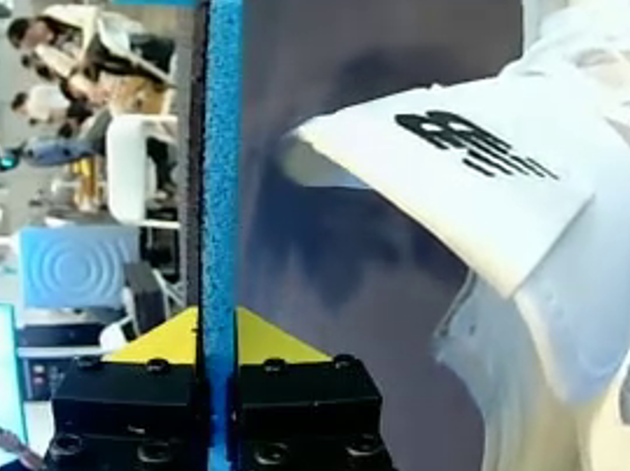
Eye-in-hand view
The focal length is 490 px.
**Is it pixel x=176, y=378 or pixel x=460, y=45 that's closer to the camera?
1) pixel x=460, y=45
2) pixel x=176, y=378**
2

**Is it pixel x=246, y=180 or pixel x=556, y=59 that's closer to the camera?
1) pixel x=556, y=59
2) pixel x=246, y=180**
1

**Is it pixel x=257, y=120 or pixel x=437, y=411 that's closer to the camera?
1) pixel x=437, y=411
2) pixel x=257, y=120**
1

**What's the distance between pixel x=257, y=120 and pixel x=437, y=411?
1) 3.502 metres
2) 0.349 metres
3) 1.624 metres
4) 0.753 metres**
2

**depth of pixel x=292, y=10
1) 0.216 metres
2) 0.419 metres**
2

